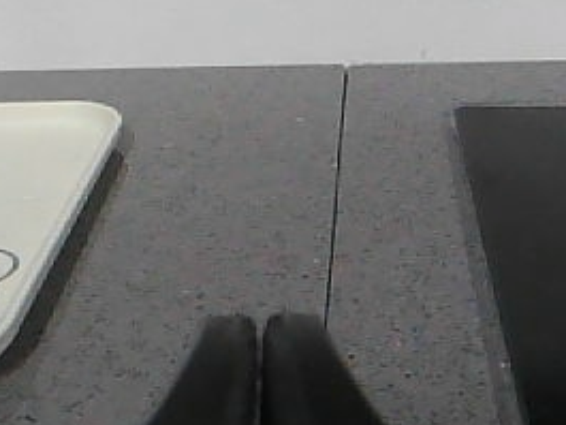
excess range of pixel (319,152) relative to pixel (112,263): 104 mm.
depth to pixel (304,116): 587 mm.
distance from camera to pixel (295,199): 487 mm.
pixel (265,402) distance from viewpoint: 98 mm.
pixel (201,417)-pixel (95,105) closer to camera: Pixel (201,417).
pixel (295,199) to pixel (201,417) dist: 394 mm.
